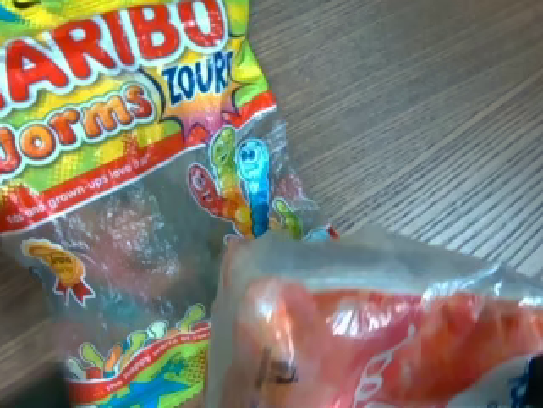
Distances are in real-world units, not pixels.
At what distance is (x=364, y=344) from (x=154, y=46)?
15.4 cm

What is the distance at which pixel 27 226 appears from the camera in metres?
0.19

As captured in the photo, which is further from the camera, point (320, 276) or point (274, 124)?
point (274, 124)

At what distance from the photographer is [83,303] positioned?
20.2 cm

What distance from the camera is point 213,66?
22.3 centimetres

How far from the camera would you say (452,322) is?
0.10 m

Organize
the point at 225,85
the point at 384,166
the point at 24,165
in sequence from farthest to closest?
the point at 384,166 → the point at 225,85 → the point at 24,165

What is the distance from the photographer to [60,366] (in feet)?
0.75

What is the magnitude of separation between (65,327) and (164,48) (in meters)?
0.11

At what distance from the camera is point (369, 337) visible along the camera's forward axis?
0.312 ft

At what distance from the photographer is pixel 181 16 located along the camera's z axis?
214mm

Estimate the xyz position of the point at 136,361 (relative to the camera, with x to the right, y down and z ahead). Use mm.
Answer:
(-51, 60, 215)

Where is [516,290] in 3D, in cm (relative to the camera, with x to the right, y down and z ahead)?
(4.8, 1.7, 10.3)

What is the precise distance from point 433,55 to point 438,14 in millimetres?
23

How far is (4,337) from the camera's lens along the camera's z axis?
8.64 inches

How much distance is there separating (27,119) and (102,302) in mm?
68

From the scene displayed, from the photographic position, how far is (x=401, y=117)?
293mm

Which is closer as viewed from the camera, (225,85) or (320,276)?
(320,276)

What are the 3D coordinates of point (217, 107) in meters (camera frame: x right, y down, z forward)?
(-0.022, -0.040, 0.229)

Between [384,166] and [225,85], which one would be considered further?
[384,166]

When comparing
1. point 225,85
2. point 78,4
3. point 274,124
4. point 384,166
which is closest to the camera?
point 78,4

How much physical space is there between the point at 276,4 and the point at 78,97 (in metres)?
0.11

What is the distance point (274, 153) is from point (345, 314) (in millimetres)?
169
